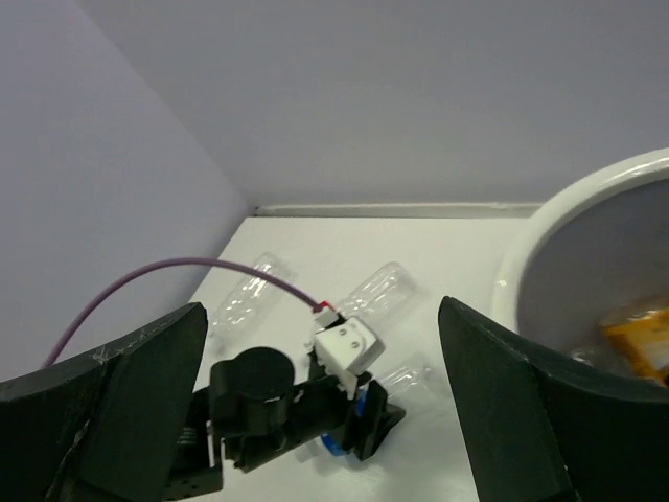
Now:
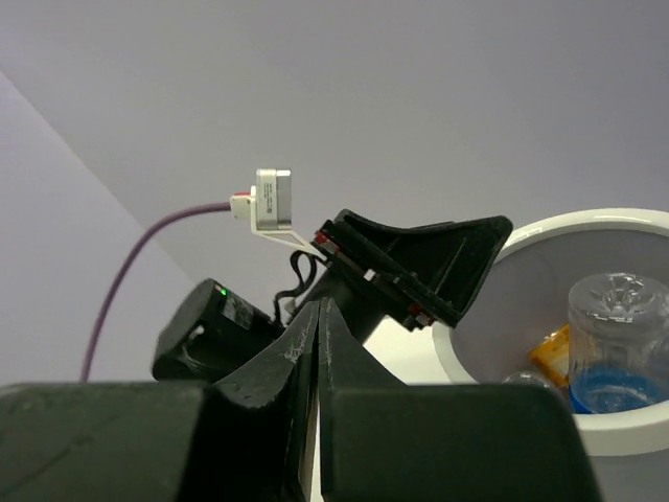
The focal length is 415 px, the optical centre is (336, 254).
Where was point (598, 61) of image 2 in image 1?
out of view
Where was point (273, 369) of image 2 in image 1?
on the gripper
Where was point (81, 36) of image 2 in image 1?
out of view
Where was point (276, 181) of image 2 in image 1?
moved
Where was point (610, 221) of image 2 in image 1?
out of view
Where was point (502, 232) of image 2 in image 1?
moved
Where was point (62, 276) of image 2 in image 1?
[32, 138]
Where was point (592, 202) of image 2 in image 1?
out of view
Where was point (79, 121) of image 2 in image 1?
out of view
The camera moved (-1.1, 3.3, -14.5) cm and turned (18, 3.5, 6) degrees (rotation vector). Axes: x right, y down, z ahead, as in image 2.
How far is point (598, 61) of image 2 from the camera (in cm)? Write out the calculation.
Same point in image 1: out of view, so can't triangulate
Estimated depth ≈ 52.7 cm
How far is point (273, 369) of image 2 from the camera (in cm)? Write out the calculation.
Same point in image 1: it moves with the camera, so can't triangulate
Estimated depth ≈ 8.4 cm
